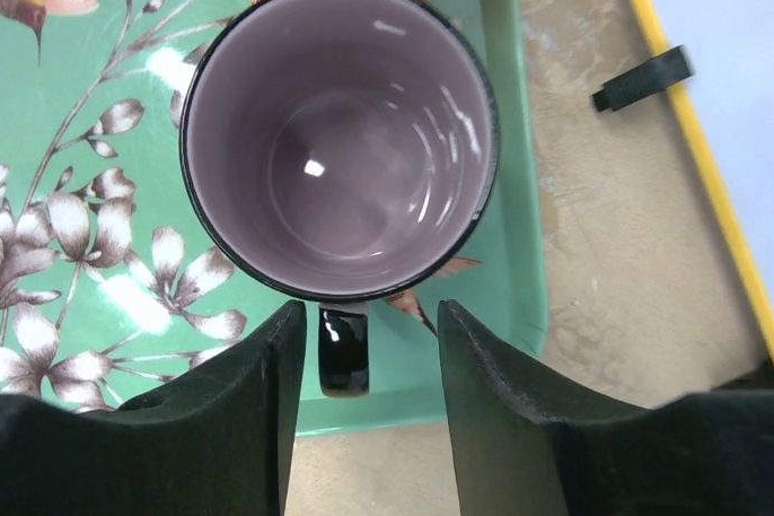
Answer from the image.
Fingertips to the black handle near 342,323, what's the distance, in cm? Distance is 1.1 cm.
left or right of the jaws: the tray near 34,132 Hmm, left.
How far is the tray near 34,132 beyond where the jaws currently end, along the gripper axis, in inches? 3.9 in more.
